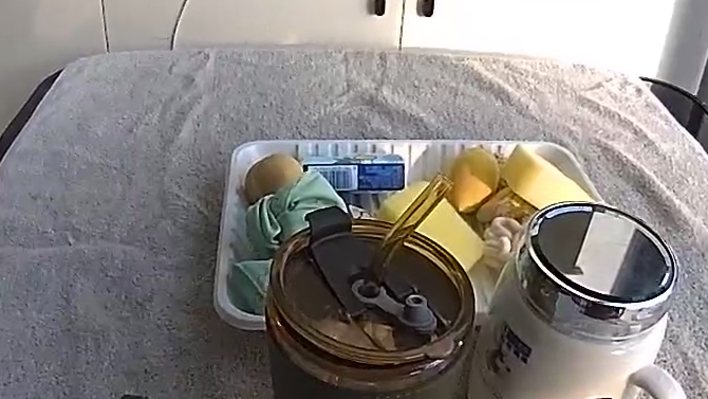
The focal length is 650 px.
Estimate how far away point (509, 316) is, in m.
0.287
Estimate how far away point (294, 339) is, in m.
0.254
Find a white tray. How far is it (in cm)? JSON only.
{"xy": [424, 155], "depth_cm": 51.5}
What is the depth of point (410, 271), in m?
0.284
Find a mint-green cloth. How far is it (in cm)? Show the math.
Position in the image: (265, 222)
Endpoints: (247, 240), (328, 184)
Size in pixels = sqrt((328 - 247)^2 + (240 - 184)^2) = 98 px
True size: about 5.8 cm
Depth = focal length * true size / size in pixels = 650 * 5.8 / 98 = 38.5 cm
